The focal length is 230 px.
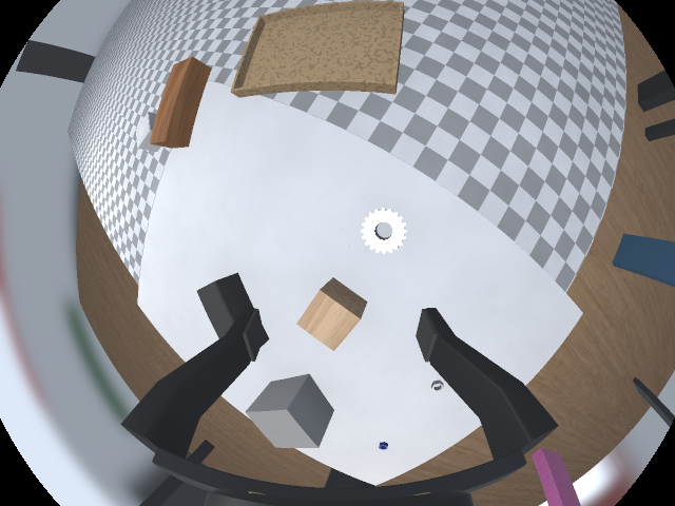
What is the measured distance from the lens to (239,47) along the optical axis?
0.17 m

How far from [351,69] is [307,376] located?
27.1cm

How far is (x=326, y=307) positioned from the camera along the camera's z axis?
0.492ft

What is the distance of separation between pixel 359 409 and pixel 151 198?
0.35 metres

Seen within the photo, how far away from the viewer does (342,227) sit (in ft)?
0.57

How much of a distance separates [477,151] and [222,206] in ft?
0.73

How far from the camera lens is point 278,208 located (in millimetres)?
183

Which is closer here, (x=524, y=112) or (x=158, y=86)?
(x=524, y=112)

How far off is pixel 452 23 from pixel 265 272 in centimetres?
29.0

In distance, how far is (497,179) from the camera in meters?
0.14

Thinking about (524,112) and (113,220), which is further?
(113,220)

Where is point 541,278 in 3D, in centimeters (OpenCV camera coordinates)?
(16.4, 2.1, 13.7)

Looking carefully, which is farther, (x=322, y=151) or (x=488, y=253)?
(x=322, y=151)

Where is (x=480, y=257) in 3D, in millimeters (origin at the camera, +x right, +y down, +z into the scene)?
(105, 3, 150)

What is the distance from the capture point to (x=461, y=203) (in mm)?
148

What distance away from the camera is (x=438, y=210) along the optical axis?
153 mm

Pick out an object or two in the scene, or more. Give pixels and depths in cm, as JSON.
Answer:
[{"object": "cube", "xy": [332, 313], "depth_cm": 14.9}, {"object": "block", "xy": [226, 303], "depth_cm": 17.4}, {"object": "nut", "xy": [437, 388], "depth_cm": 17.0}, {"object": "gear", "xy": [372, 236], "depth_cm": 15.0}, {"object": "tray", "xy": [324, 50], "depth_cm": 14.9}]

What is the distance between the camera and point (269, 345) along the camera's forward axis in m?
0.21
